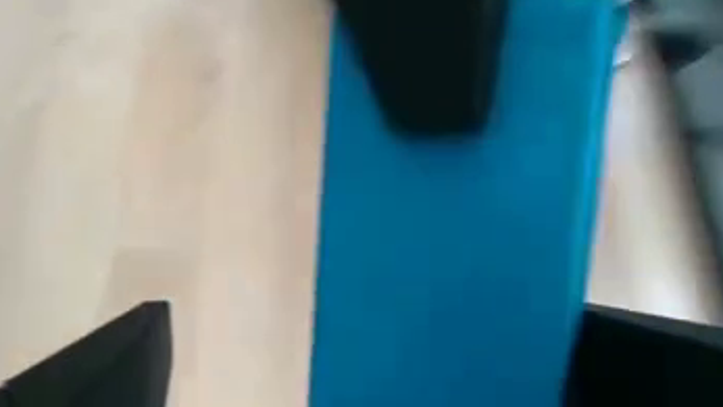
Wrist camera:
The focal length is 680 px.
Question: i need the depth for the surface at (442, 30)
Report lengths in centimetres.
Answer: 8.0

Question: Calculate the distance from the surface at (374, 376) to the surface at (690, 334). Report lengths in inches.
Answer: 1.6

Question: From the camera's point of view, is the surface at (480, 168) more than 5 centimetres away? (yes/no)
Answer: yes

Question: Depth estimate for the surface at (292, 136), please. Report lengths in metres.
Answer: 0.424

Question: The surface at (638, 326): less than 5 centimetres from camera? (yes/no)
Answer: no

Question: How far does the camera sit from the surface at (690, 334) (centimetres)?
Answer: 8.2

